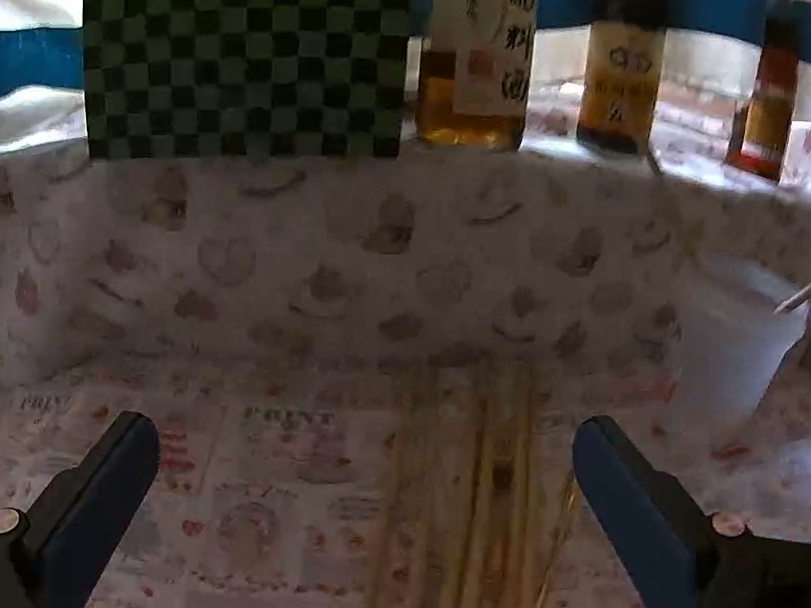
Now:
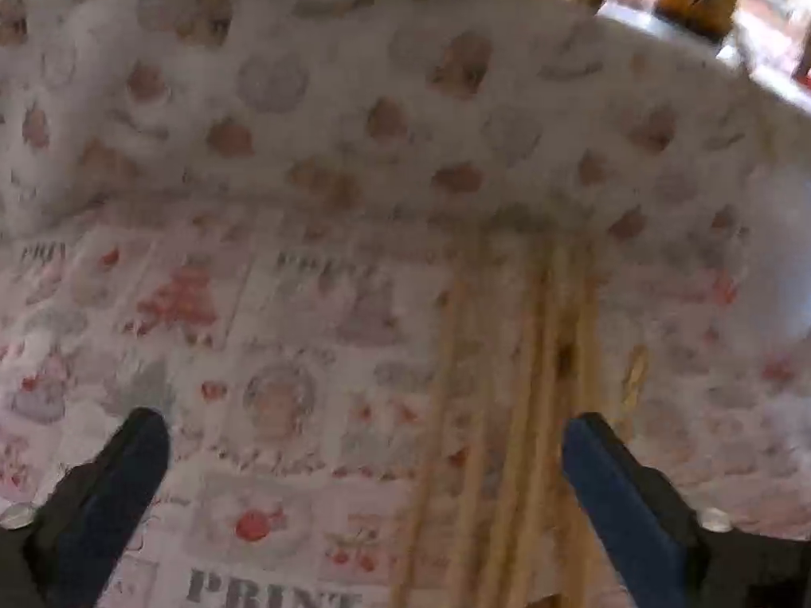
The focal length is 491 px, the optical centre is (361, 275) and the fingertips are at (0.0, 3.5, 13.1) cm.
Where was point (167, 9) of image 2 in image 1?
[133, 195]
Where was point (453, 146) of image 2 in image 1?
[392, 299]
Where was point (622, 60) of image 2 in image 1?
[540, 196]
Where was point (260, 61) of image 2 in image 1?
[216, 239]
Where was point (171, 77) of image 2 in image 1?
[141, 254]
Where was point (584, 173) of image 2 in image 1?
[517, 305]
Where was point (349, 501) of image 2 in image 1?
out of view
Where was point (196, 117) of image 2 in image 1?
[165, 288]
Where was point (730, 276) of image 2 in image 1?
[667, 373]
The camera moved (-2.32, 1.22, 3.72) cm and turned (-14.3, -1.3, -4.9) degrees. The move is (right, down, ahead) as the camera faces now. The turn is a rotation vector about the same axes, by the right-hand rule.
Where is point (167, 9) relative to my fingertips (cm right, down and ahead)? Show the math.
In image 1: (133, 195)
Lens distortion: too large to triangulate
Depth by eye ≈ 21.0 cm
Right of the camera ≈ -9.9 cm
Down from the camera ≈ -13.6 cm
Offset = (right, down, depth) − fingertips = (-9.9, -13.6, 21.0) − (0.0, 3.5, 13.1) = (-9.9, -17.1, 7.9) cm
If I closed now, would that point be between the fingertips? no
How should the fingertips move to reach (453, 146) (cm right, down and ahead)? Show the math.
In image 1: (392, 299)
Lens distortion: too large to triangulate
Depth by eye ≈ 26.3 cm
Right of the camera ≈ 5.1 cm
Down from the camera ≈ -7.2 cm
Offset = (right, down, depth) − fingertips = (5.1, -7.2, 26.3) − (0.0, 3.5, 13.1) = (5.1, -10.7, 13.2) cm
If I closed now, would that point be between the fingertips? no
